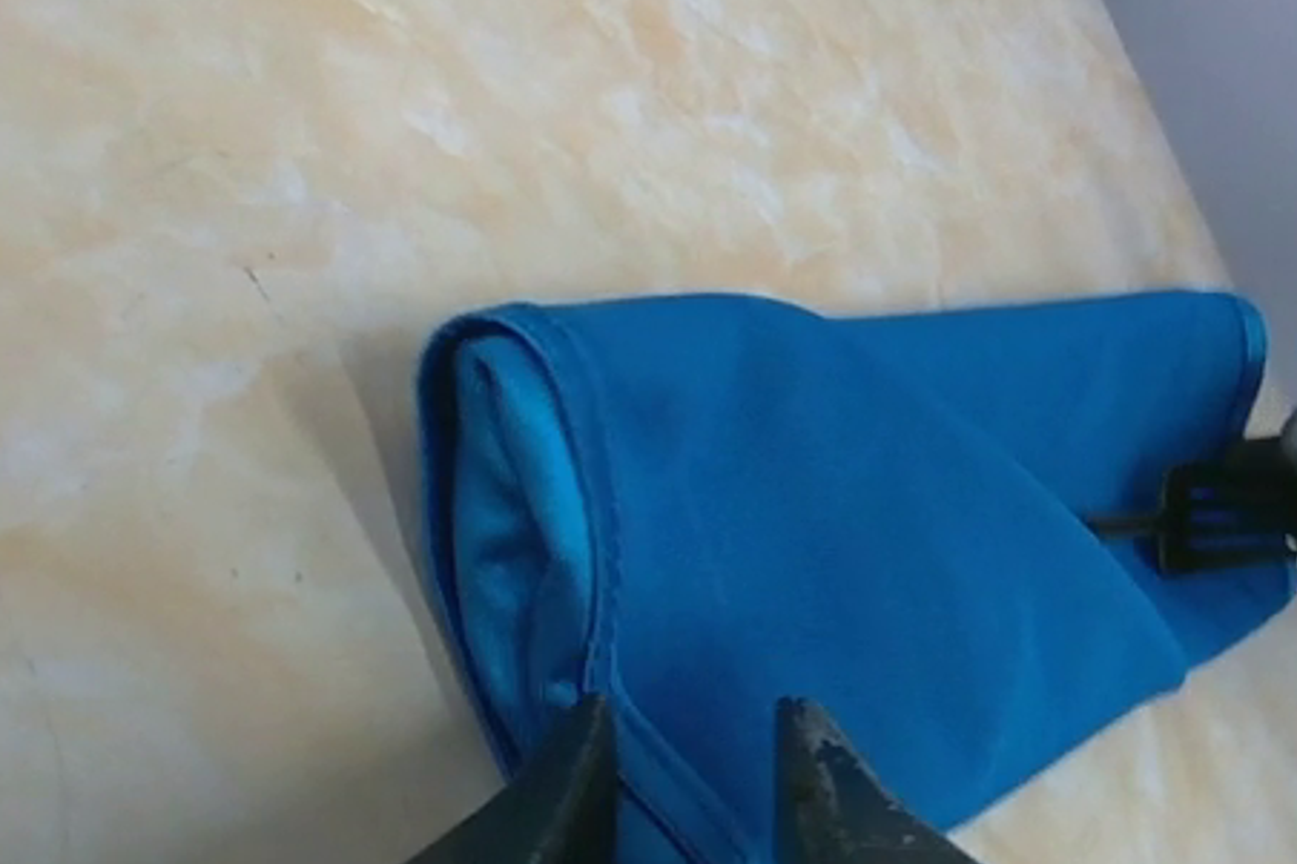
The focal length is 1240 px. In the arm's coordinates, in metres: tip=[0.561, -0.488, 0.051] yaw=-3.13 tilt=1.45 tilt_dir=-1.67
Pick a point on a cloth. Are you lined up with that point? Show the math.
Cloth: at (761, 495)
Going straight down, the gripper lands at: (679, 736)
Error right in the image ≈ 0.008 m
Error up in the image ≈ 0.035 m
Image right, in the arm's axes = (cos(yaw), sin(yaw)) = (cos(-3.13), sin(-3.13)) = (-1.000, -0.012)
Image up, in the arm's axes = (-sin(yaw), cos(yaw)) = (0.012, -1.000)
Move = error right × image right + error up × image up = 0.008 × (-1.000, -0.012) + 0.035 × (0.012, -1.000) = (-0.008, -0.035) m
Target = tip + move = (0.561, -0.488) + (-0.008, -0.035) = (0.553, -0.523) m
Distance to move = √((-0.008)² + (-0.035)²) = 0.036 m
Lined up (within 0.02 m)? 0.036 ≥ 0.02, so no
